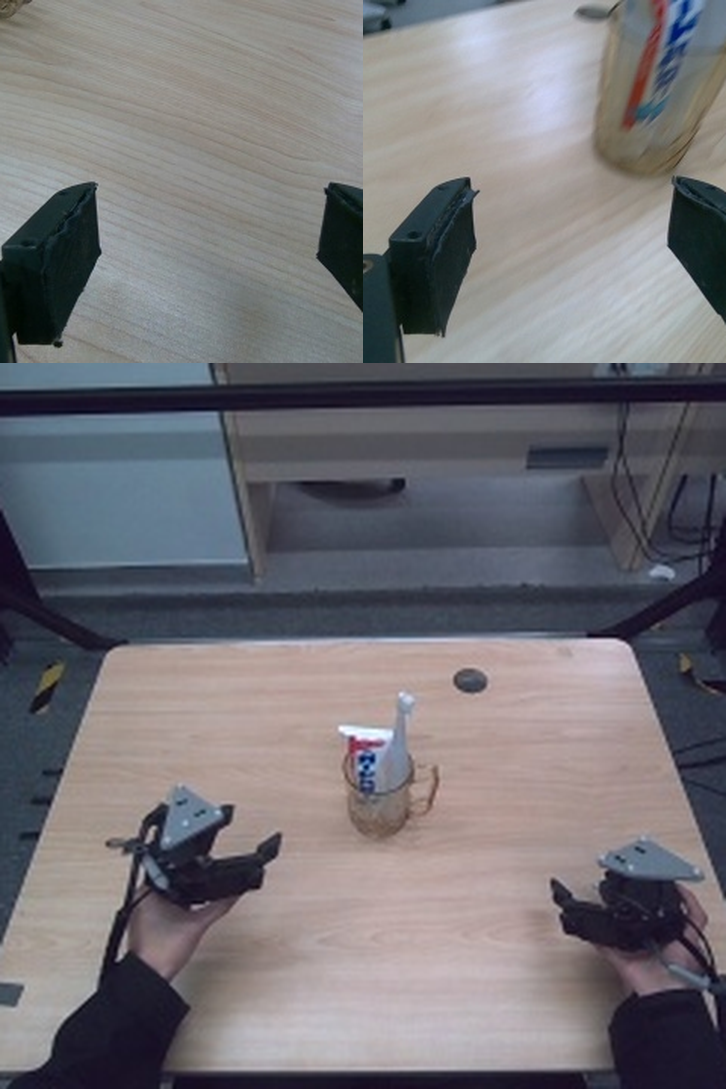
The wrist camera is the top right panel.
Query: Could you estimate how far the mug @ 665,97 is from the camera? Tell me briefly.
Result: 198 mm from the camera.
Query: Could you estimate how far the spot at 384,94 is from the camera? Tell me briefly.
Result: 303 mm from the camera.
Query: Could you estimate how far the spot at 448,20 is from the camera? Tell me briefly.
Result: 410 mm from the camera.
Query: Could you estimate how far the spot at 457,153 is from the camera? Tell me briefly.
Result: 254 mm from the camera.
Query: Could you estimate how far the spot at 545,40 is from the camera? Tell me briefly.
Result: 382 mm from the camera.
Query: Could you estimate how far the spot at 481,106 is from the camera? Tell me briefly.
Result: 294 mm from the camera.
Query: How far away does the spot at 395,30 sit from the point where this was shot? Tell me briefly.
Result: 387 mm.
Query: Less than 400 mm from the camera: is that where the spot at 537,310 is? Return a boolean.
Result: True
